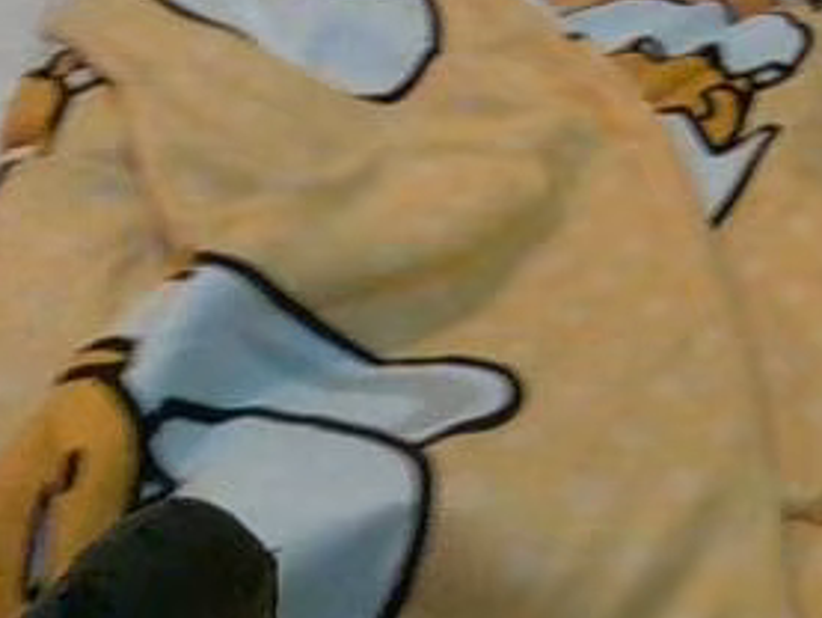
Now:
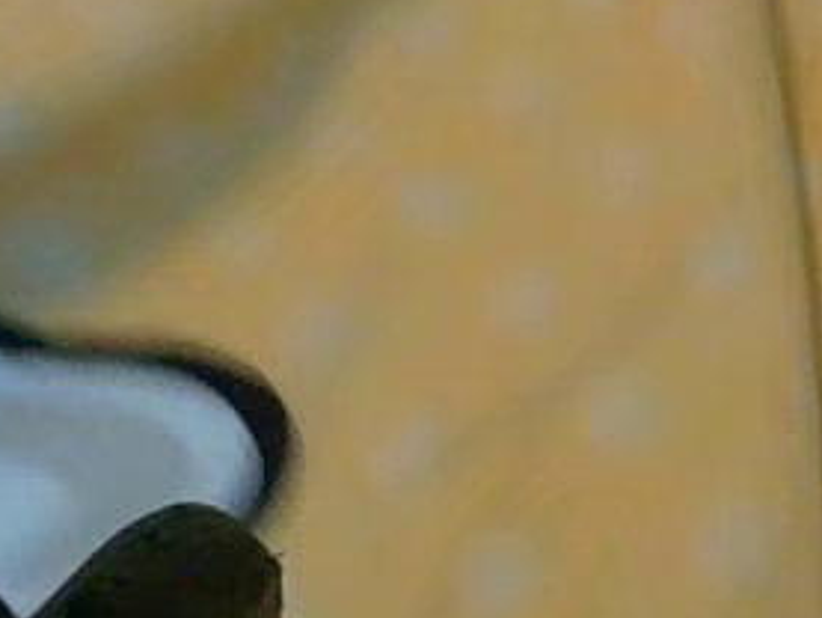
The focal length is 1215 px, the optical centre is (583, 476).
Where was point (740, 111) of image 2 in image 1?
[711, 294]
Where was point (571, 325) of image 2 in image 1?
[643, 360]
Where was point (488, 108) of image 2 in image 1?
[593, 286]
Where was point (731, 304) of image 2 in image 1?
[716, 358]
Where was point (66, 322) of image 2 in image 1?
[403, 348]
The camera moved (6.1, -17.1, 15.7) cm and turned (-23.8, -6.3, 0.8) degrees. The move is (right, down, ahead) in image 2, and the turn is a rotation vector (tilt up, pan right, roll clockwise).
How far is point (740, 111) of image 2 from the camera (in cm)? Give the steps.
Same point in image 1: (711, 294)
Lens distortion: small
Without the rotation = (711, 294) rotated by (23.8, 6.3, -0.8) degrees = (878, -307)
Shift in y = -307 - 111 = -418 px
Pixels from centre = -307 - 476 = -783 px
Depth = (focal length × move down - pixels from centre × move ahead) / shift = (1215 × (-17.1) - (-783) × 15.7) / (-418) = (-20776.5 - (-12293.1)) / (-418) = -8483.4 / (-418) = 20.3 cm
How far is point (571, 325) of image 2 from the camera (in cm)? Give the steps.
Same point in image 1: (643, 360)
Lens distortion: small
Without the rotation = (643, 360) rotated by (23.8, 6.3, -0.8) degrees = (793, -213)
Shift in y = -213 - 325 = -538 px
Pixels from centre = -213 - 476 = -689 px
Depth = (focal length × move down - pixels from centre × move ahead) / shift = (1215 × (-17.1) - (-689) × 15.7) / (-538) = (-20776.5 - (-10817.3)) / (-538) = -9959.2 / (-538) = 18.5 cm
